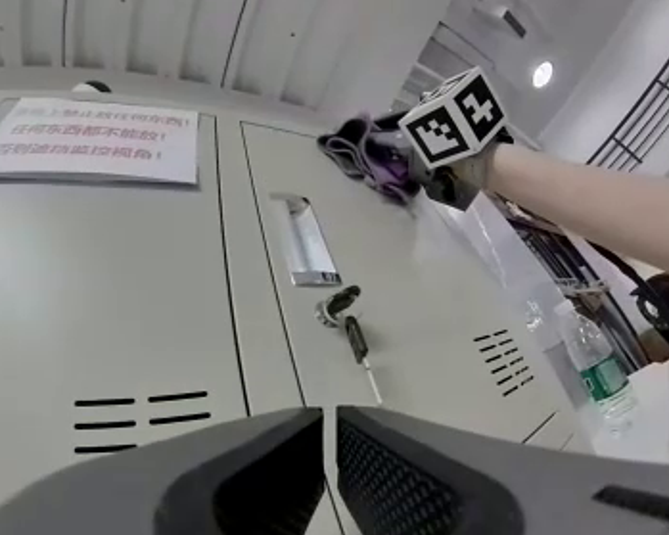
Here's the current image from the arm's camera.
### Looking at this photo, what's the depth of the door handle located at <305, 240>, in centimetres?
Close to 24.4 centimetres.

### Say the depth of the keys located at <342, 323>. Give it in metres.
Depth: 0.204 metres.

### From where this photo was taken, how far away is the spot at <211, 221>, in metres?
Close to 0.213 metres.

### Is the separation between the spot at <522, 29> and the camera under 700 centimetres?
yes

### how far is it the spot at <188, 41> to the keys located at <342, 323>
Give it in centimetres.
Roughly 145.3 centimetres.

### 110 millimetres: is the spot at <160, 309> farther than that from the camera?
yes

